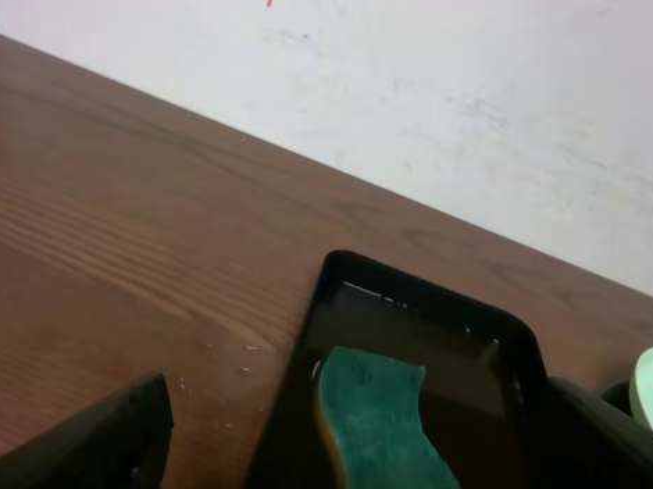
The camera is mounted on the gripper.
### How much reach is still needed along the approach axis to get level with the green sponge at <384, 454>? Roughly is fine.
Roughly 10cm

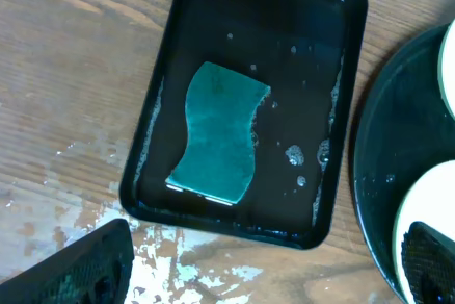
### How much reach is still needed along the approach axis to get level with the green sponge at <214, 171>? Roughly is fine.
Roughly 19cm

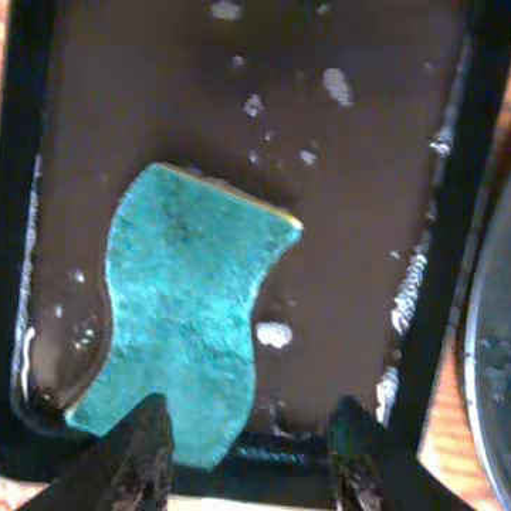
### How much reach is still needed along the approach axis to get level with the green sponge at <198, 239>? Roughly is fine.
Roughly 10cm

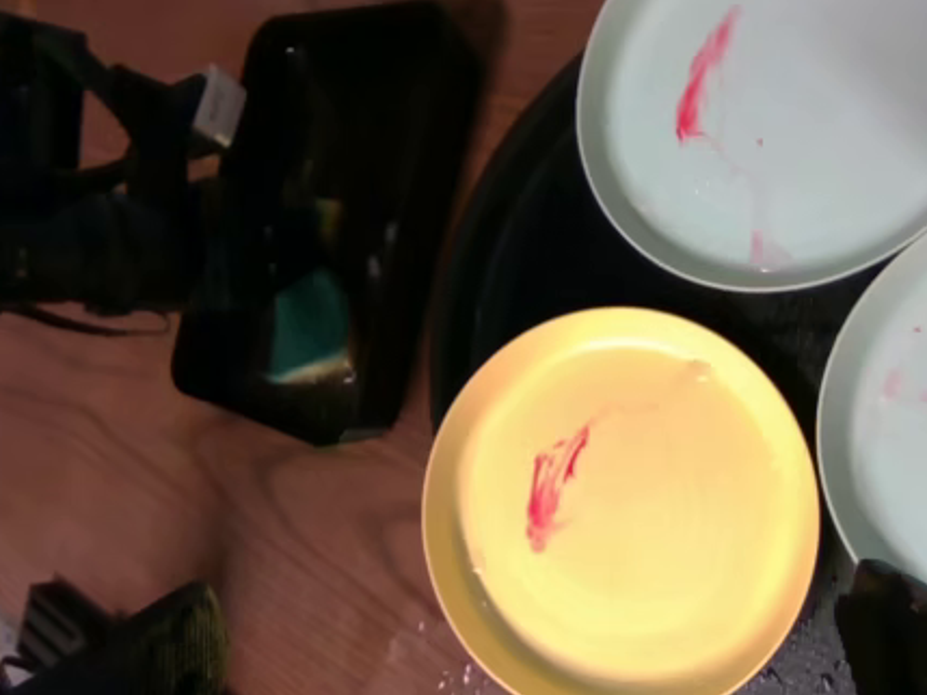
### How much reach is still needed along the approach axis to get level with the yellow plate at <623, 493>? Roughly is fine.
Roughly 21cm

